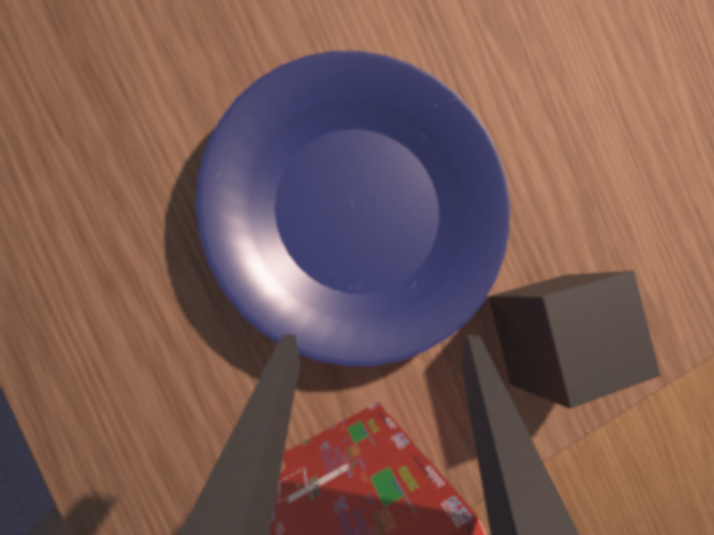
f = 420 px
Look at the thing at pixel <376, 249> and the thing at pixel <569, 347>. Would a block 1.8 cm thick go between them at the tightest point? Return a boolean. false
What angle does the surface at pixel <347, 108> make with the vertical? about 63 degrees
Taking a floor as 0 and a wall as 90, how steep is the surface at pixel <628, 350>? about 0 degrees
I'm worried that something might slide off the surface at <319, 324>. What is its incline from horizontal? about 29 degrees
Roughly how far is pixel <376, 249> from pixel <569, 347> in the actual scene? about 10.8 cm
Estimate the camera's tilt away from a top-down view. about 10 degrees
